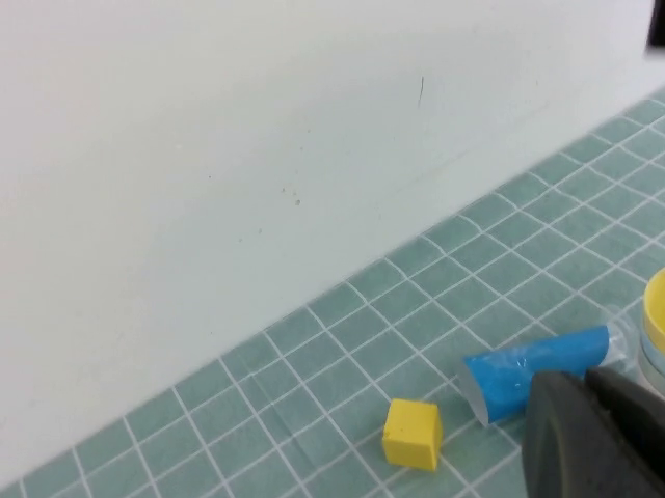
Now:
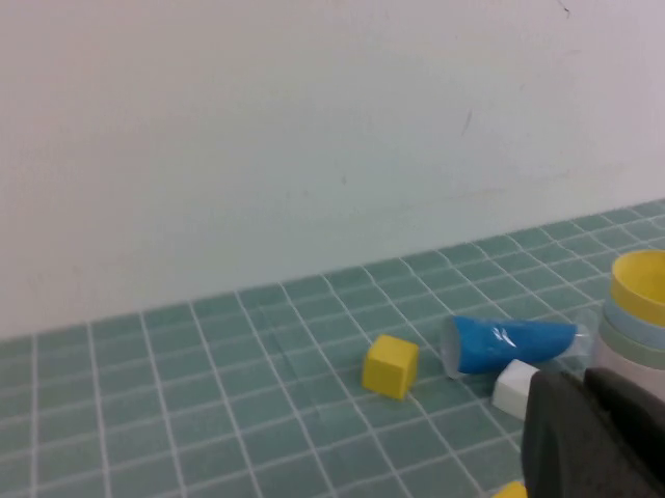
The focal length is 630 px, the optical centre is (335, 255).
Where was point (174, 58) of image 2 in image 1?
[57, 159]
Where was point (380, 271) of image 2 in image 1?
[368, 283]
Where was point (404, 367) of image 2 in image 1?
[430, 441]
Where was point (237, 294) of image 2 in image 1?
[221, 360]
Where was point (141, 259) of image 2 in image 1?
[105, 369]
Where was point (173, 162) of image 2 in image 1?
[101, 264]
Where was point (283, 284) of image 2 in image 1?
[266, 332]
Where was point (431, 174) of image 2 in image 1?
[399, 163]
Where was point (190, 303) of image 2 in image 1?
[173, 388]
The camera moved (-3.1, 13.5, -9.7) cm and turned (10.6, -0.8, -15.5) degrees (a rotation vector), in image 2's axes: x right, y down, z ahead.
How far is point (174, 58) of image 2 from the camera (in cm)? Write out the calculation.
Same point in image 1: (57, 159)
Lens distortion: small
Without the rotation = (57, 159) rotated by (-10.6, 0.8, 15.5) degrees = (92, 208)
Parallax in y = 208 - 58 = 150 px
Pixels from centre = 208 - 255 = -47 px
Depth = (focal length · move down - pixels from centre · move ahead) / parallax = (630 · 13.5 - (-47) · (-9.7)) / 150 = (8505 - 455.9) / 150 = 8049.1 / 150 = 53.7 cm
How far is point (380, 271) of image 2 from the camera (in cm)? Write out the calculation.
Same point in image 1: (368, 283)
Lens distortion: small
Without the rotation = (368, 283) rotated by (-10.6, 0.8, 15.5) degrees = (353, 410)
Parallax in y = 410 - 271 = 139 px
Pixels from centre = 410 - 255 = 155 px
Depth = (focal length · move down - pixels from centre · move ahead) / parallax = (630 · 13.5 - 155 · (-9.7)) / 139 = (8505 - (-1503.5)) / 139 = 10008.5 / 139 = 72.0 cm
